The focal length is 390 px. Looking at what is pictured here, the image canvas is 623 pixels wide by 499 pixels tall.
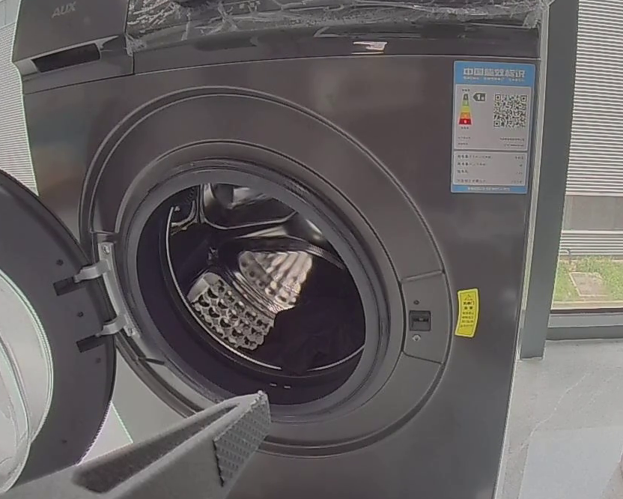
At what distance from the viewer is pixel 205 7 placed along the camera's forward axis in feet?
1.015

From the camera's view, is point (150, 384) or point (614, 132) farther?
point (614, 132)

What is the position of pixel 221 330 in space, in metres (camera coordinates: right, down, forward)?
(-0.134, 0.117, 0.592)

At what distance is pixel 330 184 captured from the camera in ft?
1.164

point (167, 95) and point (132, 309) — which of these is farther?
point (132, 309)

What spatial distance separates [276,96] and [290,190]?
8.5 cm

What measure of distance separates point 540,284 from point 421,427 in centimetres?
58.3

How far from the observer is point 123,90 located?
38.0 centimetres

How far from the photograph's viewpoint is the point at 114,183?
0.440 m

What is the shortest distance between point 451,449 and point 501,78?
0.426m

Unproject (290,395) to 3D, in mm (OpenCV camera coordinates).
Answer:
(-33, 189, 514)

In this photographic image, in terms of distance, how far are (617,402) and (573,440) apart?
17.1cm

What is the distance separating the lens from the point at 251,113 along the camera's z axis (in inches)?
13.64

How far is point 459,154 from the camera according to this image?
295 mm

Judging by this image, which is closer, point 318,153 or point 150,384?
point 318,153

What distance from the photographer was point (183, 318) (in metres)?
0.561

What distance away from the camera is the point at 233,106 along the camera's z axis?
0.349 meters
